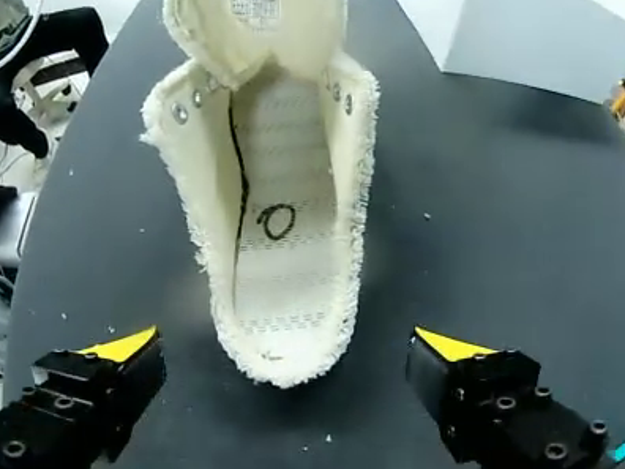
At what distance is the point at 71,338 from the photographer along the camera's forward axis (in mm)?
170

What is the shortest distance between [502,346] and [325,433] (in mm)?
125

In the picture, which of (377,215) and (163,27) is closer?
(377,215)

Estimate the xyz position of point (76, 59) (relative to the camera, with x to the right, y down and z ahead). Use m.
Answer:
(-1.227, -0.913, 1.234)

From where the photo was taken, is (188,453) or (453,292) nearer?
(188,453)

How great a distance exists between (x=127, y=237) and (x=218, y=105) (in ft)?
0.36

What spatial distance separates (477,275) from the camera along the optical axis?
0.671ft

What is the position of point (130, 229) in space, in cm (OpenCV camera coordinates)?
(-12.5, -0.2, 20.5)

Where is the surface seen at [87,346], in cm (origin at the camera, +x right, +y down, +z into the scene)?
(-14.3, 7.5, 16.9)

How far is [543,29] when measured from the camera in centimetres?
22.6

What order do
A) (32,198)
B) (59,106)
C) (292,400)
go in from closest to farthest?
(292,400), (32,198), (59,106)

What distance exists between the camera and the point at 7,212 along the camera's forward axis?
660 mm

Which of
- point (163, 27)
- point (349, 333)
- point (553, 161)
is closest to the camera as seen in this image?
point (349, 333)

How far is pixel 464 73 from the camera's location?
29.4 cm

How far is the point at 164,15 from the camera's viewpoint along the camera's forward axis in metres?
0.12

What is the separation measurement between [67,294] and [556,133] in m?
0.46

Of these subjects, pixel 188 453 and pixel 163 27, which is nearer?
pixel 188 453

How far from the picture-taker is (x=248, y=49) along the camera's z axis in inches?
6.51

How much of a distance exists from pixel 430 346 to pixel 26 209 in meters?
1.03

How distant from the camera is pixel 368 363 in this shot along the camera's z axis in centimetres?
18.0

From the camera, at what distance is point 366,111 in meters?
0.13

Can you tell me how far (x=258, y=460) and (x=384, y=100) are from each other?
0.28m

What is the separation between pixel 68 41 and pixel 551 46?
4.719 feet
